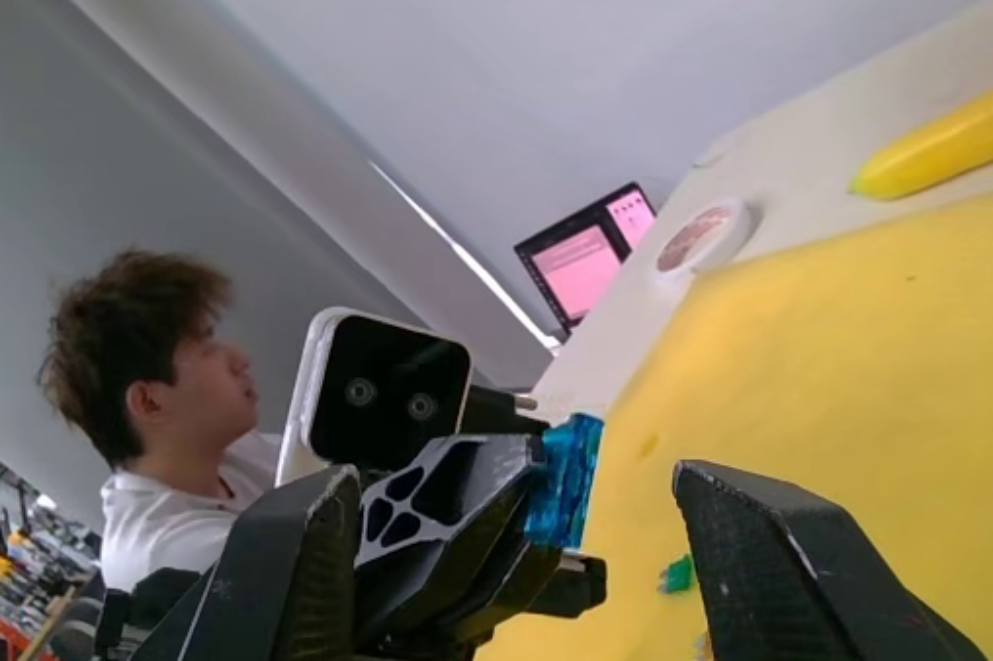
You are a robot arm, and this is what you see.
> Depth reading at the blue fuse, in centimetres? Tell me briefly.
Roughly 11.6 cm from the viewpoint.
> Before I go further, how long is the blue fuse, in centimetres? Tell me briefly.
Probably 2.0 cm.
